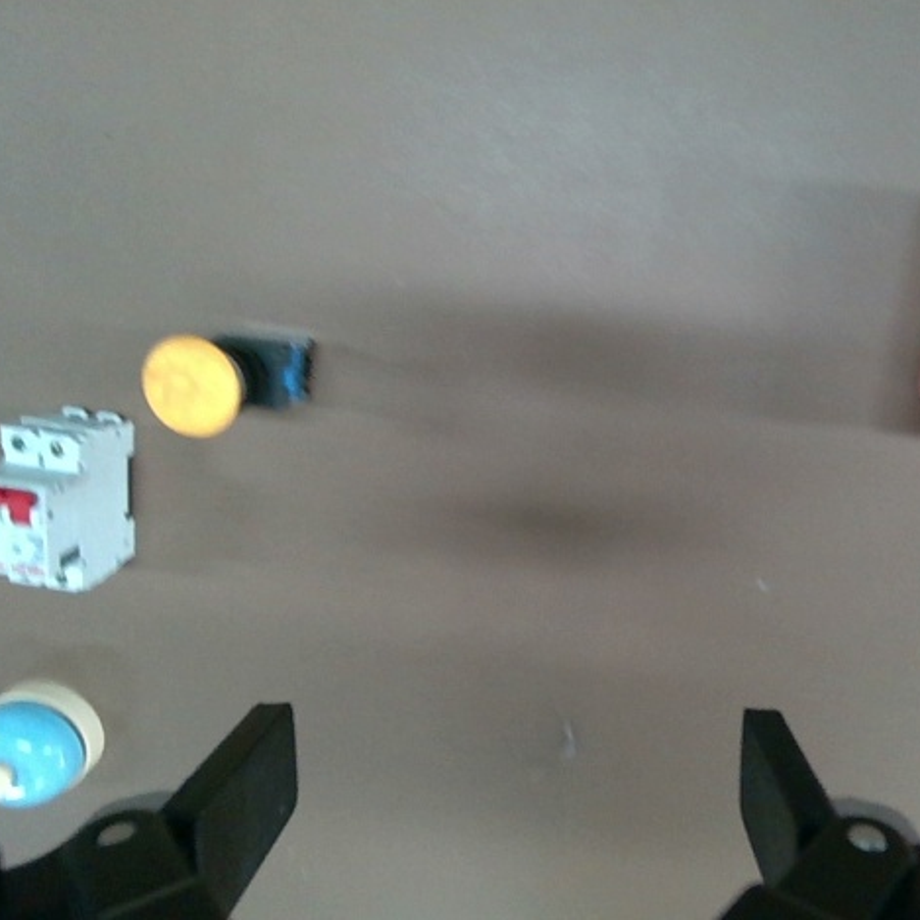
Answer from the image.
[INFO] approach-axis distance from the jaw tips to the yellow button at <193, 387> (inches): 5.5
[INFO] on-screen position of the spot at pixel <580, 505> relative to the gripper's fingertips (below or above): above
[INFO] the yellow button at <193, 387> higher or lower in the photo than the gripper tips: higher
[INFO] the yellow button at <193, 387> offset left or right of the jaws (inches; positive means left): 5.4
